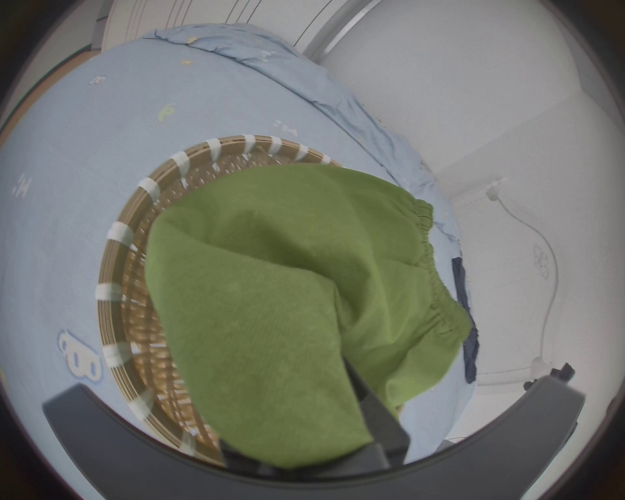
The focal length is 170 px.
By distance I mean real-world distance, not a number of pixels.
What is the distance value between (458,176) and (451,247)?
1.044 meters

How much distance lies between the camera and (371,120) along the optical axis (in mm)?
453

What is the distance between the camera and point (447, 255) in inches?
26.47

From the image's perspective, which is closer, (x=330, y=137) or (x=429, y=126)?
(x=330, y=137)

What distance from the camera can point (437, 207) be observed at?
66.8 centimetres

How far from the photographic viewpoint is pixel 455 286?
2.058 ft

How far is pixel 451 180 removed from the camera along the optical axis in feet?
4.267

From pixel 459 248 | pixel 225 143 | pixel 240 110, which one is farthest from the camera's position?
pixel 459 248

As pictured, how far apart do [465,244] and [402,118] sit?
3.768 feet

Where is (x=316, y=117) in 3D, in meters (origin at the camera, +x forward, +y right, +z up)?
(0.361, 0.012, 0.337)

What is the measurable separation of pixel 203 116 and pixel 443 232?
1.043 meters

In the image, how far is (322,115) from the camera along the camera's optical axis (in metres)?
0.388

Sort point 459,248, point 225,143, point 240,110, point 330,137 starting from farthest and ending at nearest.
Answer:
point 459,248 > point 330,137 > point 240,110 > point 225,143

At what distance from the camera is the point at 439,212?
67.8 centimetres

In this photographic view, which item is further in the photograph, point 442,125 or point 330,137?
point 442,125

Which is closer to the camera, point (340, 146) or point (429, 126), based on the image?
point (340, 146)

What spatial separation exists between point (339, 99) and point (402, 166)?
31.4 cm

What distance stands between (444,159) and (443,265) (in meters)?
1.498

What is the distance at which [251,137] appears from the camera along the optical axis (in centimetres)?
12.6

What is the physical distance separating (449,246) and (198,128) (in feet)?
3.534

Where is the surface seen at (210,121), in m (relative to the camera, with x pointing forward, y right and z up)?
(0.183, -0.146, 0.186)

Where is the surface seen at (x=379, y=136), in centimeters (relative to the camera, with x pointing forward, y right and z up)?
(46.4, 21.9, 37.3)

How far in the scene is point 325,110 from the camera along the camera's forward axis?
38.9 centimetres
